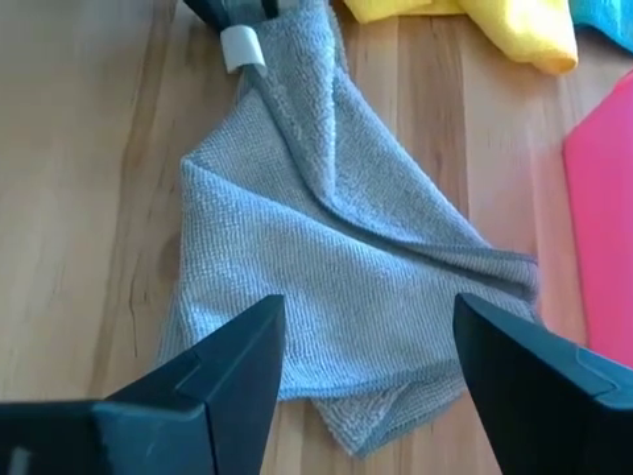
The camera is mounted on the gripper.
The spot at column 197, row 188 appears at a camera distance of 20.1 centimeters.
The camera depth at the spot at column 372, row 259 is 21.2 centimeters.
The spot at column 38, row 107 sits 21.7 centimeters from the camera.
Out of the spot at column 189, row 202 and the spot at column 121, row 73, closest to the camera is the spot at column 189, row 202.
The spot at column 442, row 108 is at a depth of 26.4 centimeters.
The distance between the lens and the spot at column 156, row 153 is 22.2 centimeters.
A string stretched from the spot at column 442, row 108 to the spot at column 189, row 202 would measure 16.5 centimeters.
